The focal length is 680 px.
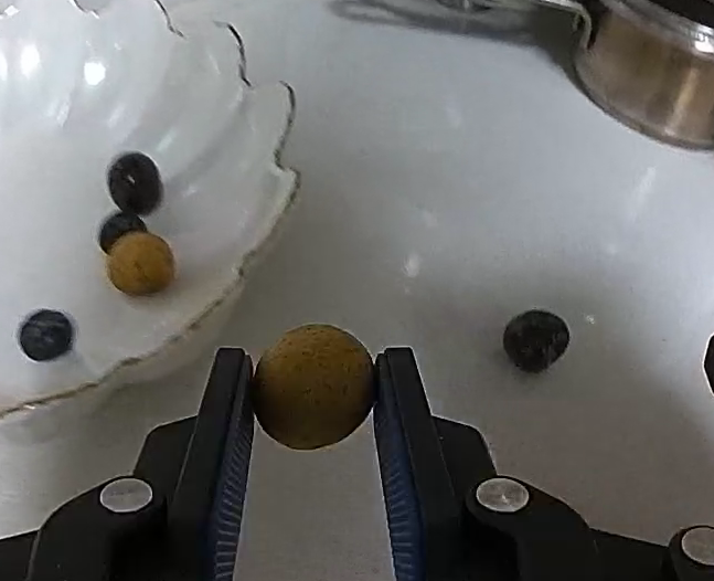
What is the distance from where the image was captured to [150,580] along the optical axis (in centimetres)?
7.0

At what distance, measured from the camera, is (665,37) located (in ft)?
1.214

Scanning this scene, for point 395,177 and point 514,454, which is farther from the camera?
point 395,177

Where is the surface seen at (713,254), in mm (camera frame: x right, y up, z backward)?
(213, 15, -365)

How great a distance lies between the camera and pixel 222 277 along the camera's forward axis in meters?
0.250

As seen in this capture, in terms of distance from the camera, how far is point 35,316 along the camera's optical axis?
249 mm

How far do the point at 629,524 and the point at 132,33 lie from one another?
340 millimetres

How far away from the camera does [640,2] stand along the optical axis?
37.3cm

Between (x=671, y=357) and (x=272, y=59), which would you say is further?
(x=272, y=59)

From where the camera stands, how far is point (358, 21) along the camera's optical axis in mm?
493

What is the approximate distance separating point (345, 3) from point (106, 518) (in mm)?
506

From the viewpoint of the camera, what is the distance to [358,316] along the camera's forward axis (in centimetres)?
30.3

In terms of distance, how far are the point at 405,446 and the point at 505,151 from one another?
33.9 cm

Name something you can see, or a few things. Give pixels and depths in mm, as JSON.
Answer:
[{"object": "small brown speckled fruit", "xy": [312, 384], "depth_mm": 114}]

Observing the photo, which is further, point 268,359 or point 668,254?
point 668,254

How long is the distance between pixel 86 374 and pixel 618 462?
218mm

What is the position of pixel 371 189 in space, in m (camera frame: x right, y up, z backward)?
(0.008, 0.054, -0.361)

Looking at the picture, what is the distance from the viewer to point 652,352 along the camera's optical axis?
0.309 meters
